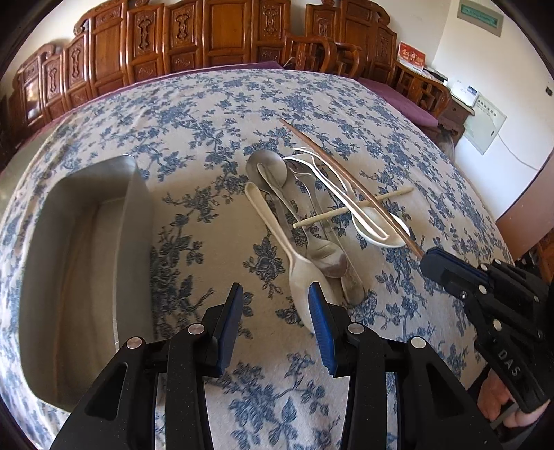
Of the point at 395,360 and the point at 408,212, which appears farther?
the point at 408,212

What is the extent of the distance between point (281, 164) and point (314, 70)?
766 mm

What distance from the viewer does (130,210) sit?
12.7 cm

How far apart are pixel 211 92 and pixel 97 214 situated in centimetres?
33.6

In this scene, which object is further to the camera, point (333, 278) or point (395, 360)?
point (333, 278)

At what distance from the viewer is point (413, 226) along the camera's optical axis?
213mm

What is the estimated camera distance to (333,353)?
0.07 meters

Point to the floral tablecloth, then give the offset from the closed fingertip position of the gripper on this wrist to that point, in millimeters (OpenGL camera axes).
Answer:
[208, 121], offset (-102, 206, -145)

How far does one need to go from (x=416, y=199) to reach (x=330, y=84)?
1.445 feet

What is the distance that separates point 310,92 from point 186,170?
0.36 m

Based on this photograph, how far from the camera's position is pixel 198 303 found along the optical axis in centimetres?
14.6

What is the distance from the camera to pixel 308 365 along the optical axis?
0.13 meters

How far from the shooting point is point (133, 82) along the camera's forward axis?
2.489 ft

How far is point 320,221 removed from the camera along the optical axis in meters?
0.20

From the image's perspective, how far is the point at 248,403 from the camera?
111 mm

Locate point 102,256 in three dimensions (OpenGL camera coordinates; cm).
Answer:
(-16.4, -2.0, -15.0)

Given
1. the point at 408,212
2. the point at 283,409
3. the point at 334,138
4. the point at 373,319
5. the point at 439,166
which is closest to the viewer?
the point at 283,409

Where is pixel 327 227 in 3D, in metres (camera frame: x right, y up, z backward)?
(0.048, 0.008, -0.197)
